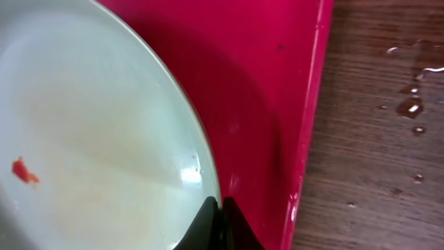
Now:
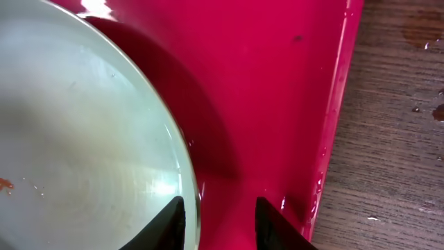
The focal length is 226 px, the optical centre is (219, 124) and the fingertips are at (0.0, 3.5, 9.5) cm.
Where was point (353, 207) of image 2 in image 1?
[333, 195]
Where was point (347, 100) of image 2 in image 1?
[324, 99]
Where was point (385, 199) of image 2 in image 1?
[360, 187]
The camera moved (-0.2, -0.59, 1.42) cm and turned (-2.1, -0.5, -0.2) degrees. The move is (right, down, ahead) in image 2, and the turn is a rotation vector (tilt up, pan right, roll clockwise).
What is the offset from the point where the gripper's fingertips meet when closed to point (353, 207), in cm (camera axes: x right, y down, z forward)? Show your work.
In image 1: (333, 195)
Lens distortion: small
With the camera's turn undone = (333, 195) rotated by (2.1, 0.5, 0.2) degrees = (334, 187)
Shift in y = 187 - 207 = -20 px
Pixels from centre = 187 - 124 = 63 px
Depth = (focal length * move down - pixels from centre * move ahead) / shift = (226 * (-0.59) - 63 * 1.42) / (-20) = (-133.34 - 89.46) / (-20) = -222.8 / (-20) = 11.1 cm
Right of the camera = (x - centre x) * depth / focal length = (353 - 219) * 11.1 / 226 = 6.6 cm
Down from the camera = (y - centre y) * depth / focal length = (207 - 124) * 11.1 / 226 = 4.1 cm
From the fingertips = (right, down, depth) - fingertips = (6.6, 4.1, 11.1) - (0.0, 3.5, 9.5) = (6.6, 0.6, 1.6) cm
Between the fingers? no
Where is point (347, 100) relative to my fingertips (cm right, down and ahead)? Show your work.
In image 1: (324, 99)
Lens distortion: small
With the camera's turn undone = (324, 99) rotated by (2.1, 0.5, 0.2) degrees = (327, 91)
Shift in x = 327 - 347 = -20 px
Pixels from centre = 327 - 219 = 108 px
Depth = (focal length * move right - pixels from centre * move ahead) / shift = (226 * (-0.2) - 108 * 1.42) / (-20) = (-45.2 - 153.36) / (-20) = -198.56 / (-20) = 9.9 cm
Right of the camera = (x - centre x) * depth / focal length = (347 - 219) * 9.9 / 226 = 5.6 cm
Down from the camera = (y - centre y) * depth / focal length = (100 - 124) * 9.9 / 226 = -1.1 cm
From the fingertips = (right, down, depth) - fingertips = (5.6, -1.1, 9.9) - (0.0, 3.5, 9.5) = (5.6, -4.6, 0.4) cm
Between the fingers? no
